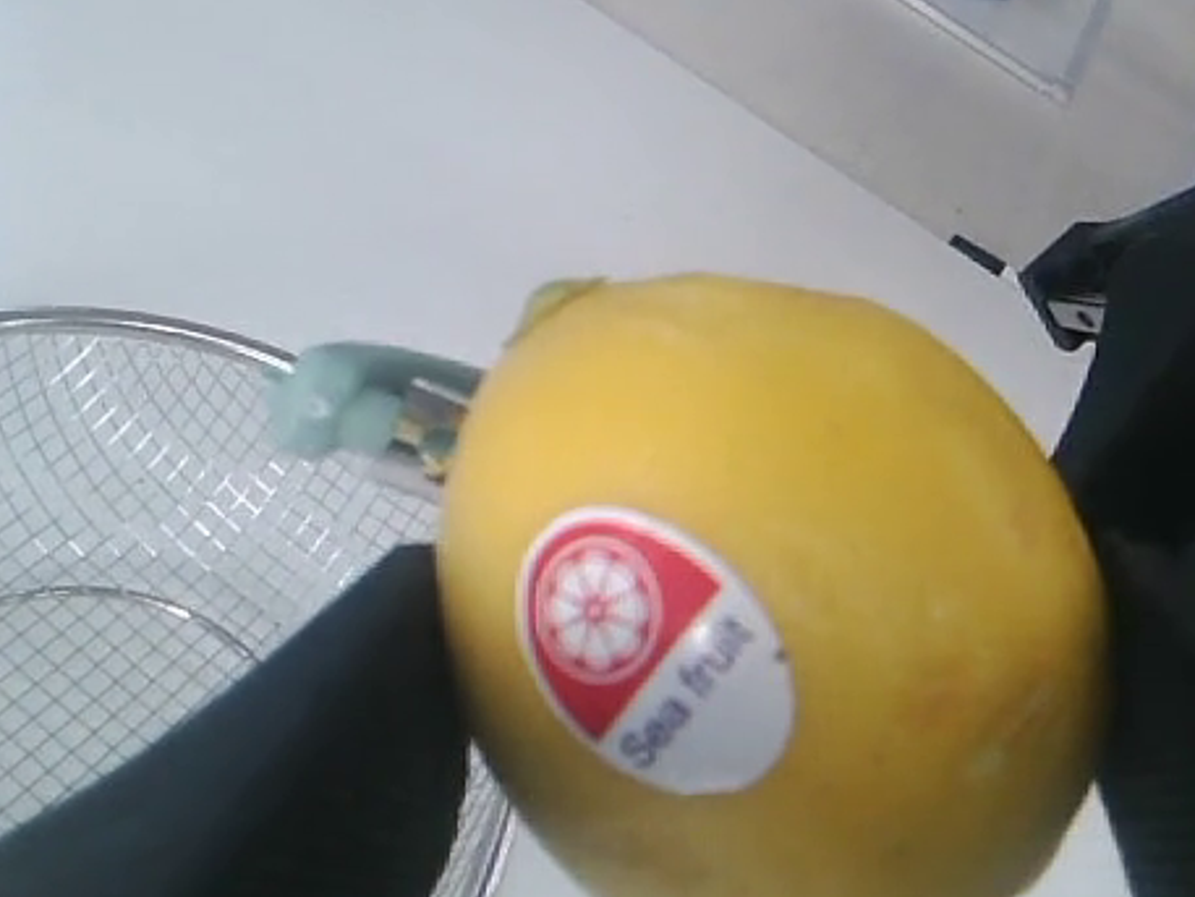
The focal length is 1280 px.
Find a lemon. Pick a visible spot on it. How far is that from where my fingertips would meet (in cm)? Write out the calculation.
Where the fingertips would meet: at (777, 636), depth ~ 12.0 cm
Lemon: at (817, 508), depth ~ 9.4 cm
Forward = object depth - fingertip depth = 9.4 - 12.0 = -2.6 cm
Right of the fingertips ~ 0.3 cm
Down from the fingertips ~ -1.6 cm
Distance = sqrt(forward**2 + right**2 + down**2) = sqrt((-2.6)**2 + 0.3**2 + (-1.6)**2) = 3.1 cm
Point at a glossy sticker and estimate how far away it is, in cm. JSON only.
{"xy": [649, 639], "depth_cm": 9.3}
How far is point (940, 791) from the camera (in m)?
0.09
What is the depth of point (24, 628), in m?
0.34
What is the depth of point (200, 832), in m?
0.07
